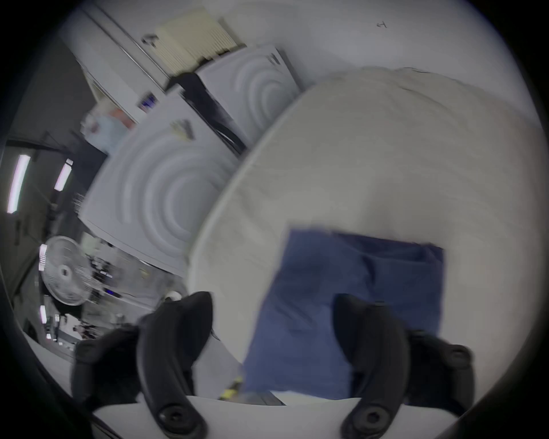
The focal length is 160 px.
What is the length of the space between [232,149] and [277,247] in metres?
0.54

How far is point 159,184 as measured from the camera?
1.484 feet

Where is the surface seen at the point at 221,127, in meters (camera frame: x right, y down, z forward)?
(-0.219, -0.384, 0.577)

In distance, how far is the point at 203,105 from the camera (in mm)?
490

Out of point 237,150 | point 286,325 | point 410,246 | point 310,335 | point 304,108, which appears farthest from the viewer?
point 237,150

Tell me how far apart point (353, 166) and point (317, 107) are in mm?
315

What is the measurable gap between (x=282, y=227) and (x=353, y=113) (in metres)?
0.35

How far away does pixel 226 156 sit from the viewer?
617 millimetres

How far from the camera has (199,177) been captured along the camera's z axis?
554 millimetres

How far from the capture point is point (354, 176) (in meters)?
0.25

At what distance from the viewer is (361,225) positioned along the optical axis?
208 millimetres

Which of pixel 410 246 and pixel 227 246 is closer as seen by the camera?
pixel 410 246

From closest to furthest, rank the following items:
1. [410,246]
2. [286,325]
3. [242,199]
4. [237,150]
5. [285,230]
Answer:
[410,246] < [286,325] < [285,230] < [242,199] < [237,150]

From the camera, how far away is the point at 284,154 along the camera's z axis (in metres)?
0.38

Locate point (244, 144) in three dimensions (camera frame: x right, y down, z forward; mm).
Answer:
(-134, -342, 673)

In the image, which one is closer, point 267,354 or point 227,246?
point 267,354

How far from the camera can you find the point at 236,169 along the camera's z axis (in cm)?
66.6

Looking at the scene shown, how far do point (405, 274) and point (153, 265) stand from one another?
729 millimetres

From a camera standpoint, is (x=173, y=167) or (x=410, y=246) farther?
(x=173, y=167)

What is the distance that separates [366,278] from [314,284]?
6.9 cm

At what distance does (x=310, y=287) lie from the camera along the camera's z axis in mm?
205

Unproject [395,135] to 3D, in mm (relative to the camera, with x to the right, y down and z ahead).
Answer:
(241, -171, 239)

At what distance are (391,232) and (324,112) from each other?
0.40 m
